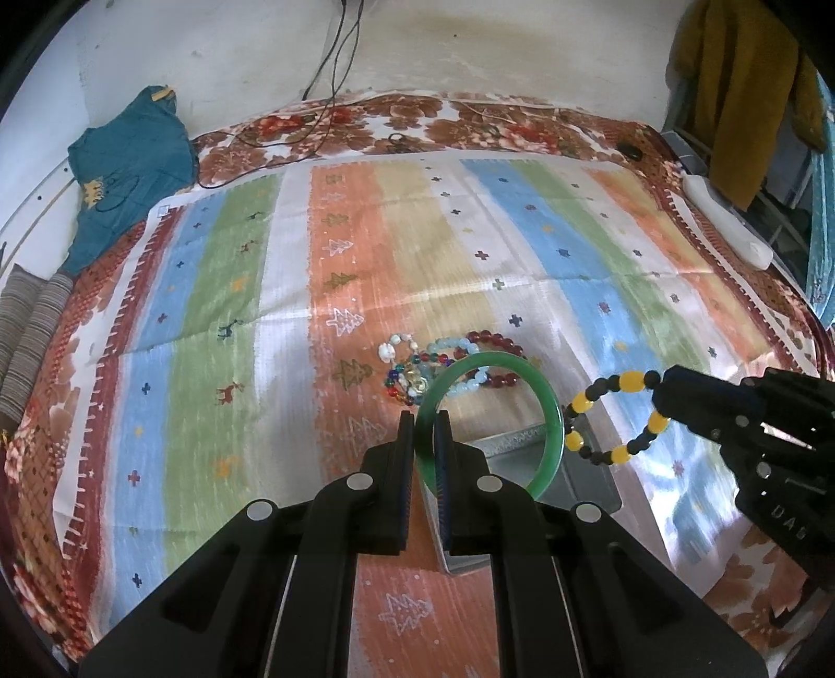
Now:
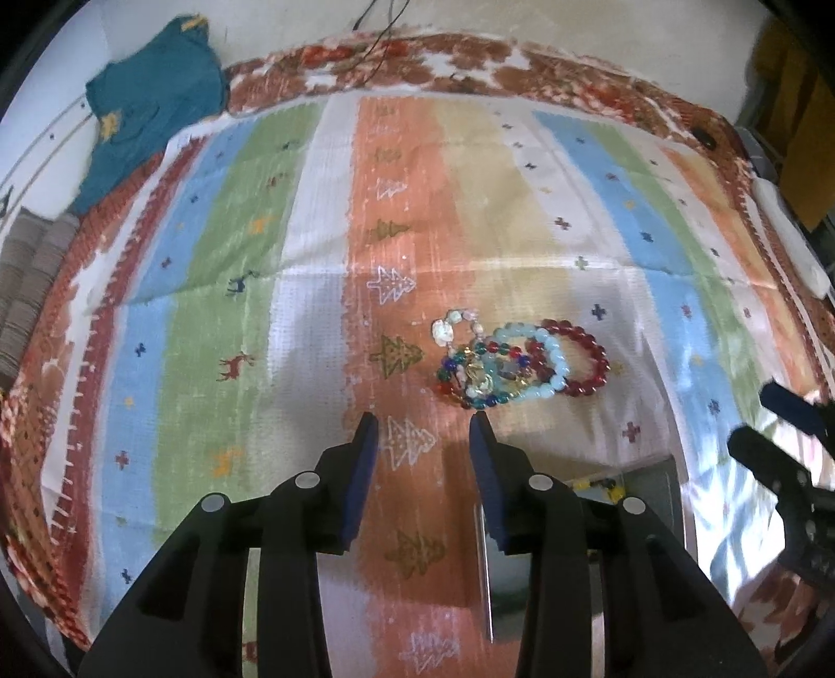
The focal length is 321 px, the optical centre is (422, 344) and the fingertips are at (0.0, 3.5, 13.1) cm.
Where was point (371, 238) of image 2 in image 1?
[327, 287]
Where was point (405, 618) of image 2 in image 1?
[380, 581]
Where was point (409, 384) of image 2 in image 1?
[364, 393]
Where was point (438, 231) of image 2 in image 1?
[379, 276]
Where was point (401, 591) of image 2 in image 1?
[374, 556]
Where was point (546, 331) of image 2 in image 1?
[468, 341]
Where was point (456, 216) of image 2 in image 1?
[393, 262]
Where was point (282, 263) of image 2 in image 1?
[260, 312]
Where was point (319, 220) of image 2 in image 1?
[286, 277]
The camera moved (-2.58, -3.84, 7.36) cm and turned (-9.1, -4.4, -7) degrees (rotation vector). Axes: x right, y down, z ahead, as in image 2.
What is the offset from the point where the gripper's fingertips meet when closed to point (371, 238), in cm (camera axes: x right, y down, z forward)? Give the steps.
Same point in image 1: (327, 287)
Lens distortion: too large to triangulate
Estimated depth ≈ 29.7 cm
Right of the camera ≈ -4.9 cm
Down from the camera ≈ -10.3 cm
Offset = (right, down, depth) − fingertips = (-4.9, -10.3, 29.7) − (0.0, 3.5, 13.1) = (-4.9, -13.8, 16.6) cm
Between the fingers? no
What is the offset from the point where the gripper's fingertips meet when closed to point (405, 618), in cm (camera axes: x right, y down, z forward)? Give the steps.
Same point in image 1: (380, 581)
Lens distortion: too large to triangulate
Estimated depth ≈ 16.0 cm
Right of the camera ≈ -1.2 cm
Down from the camera ≈ 18.9 cm
Offset = (right, down, depth) − fingertips = (-1.2, 18.9, 16.0) − (0.0, 3.5, 13.1) = (-1.2, 15.4, 2.9) cm
Between the fingers? no
